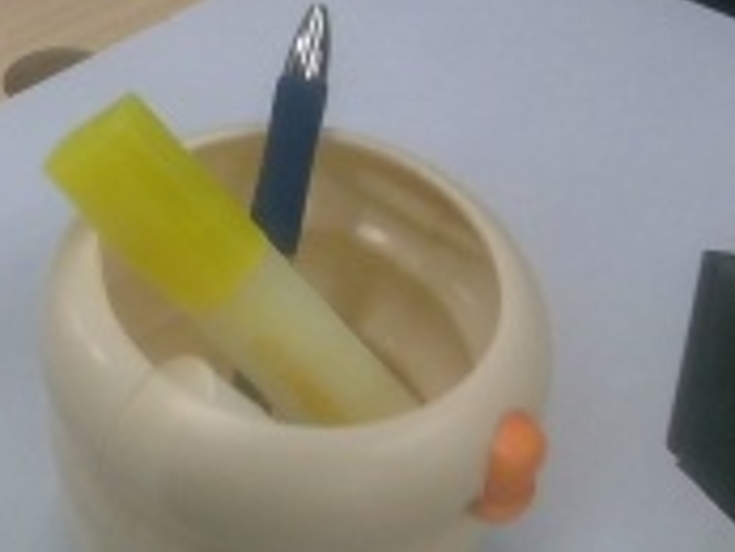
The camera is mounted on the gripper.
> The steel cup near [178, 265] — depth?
I'd need a view that shows the steel cup, and this one doesn't.
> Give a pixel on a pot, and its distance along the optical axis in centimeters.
[291, 469], 15.5 cm
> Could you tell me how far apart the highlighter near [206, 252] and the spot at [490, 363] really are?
5.5 cm
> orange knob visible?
Yes
